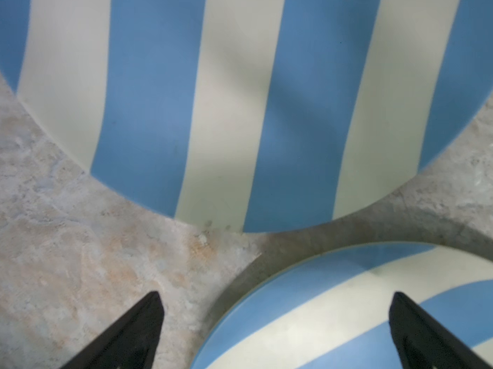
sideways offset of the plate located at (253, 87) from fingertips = Left by 1cm.
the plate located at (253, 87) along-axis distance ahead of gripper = 4cm.
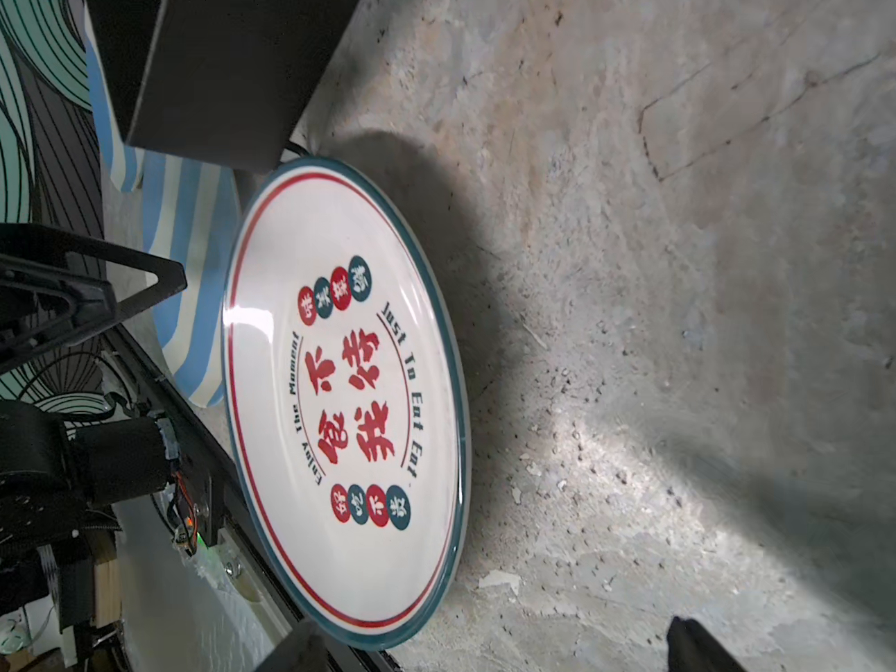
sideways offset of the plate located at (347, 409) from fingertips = Left by 7cm.
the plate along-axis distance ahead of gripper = 13cm.
